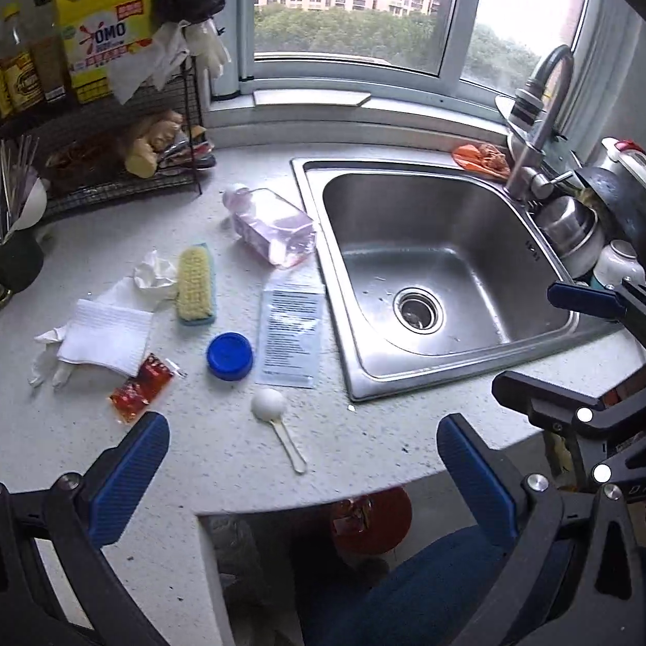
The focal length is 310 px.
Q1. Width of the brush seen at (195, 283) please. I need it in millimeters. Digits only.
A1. 40

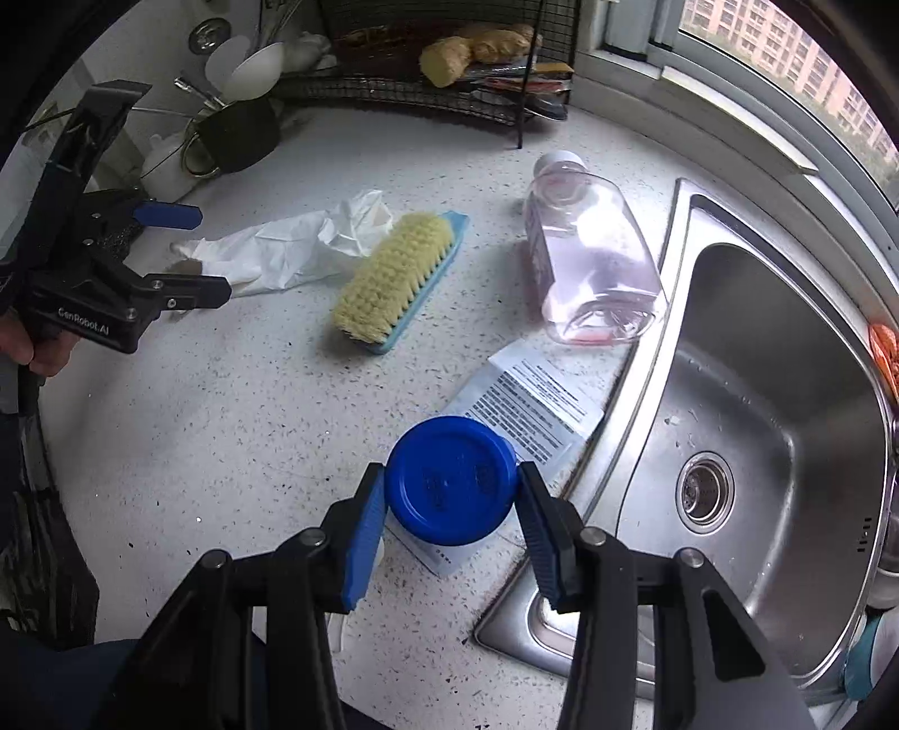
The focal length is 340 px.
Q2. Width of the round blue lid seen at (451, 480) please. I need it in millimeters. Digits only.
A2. 44

